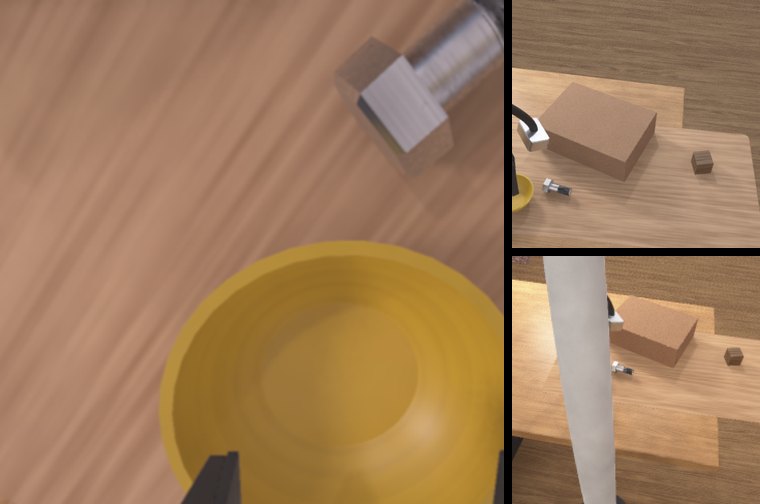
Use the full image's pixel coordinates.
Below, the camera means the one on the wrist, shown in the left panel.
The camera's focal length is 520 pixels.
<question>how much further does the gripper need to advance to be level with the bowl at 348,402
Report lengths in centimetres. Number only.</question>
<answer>5.1</answer>
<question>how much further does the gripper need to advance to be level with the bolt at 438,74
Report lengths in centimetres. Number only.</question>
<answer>3.4</answer>
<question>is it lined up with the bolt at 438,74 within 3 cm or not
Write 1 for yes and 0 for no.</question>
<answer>0</answer>
